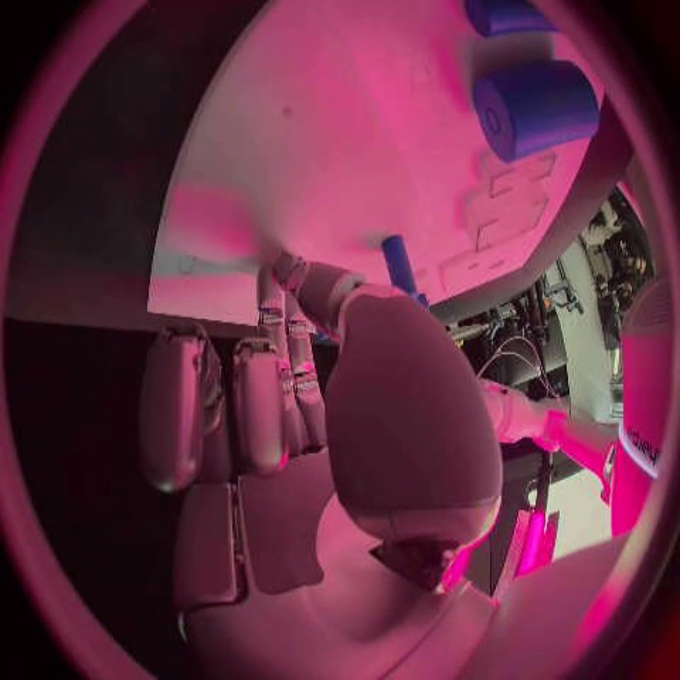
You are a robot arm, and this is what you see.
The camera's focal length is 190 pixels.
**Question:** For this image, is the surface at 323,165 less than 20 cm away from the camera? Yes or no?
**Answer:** Yes

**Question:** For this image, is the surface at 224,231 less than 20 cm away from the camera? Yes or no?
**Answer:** Yes

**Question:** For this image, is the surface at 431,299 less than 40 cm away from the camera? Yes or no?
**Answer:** Yes

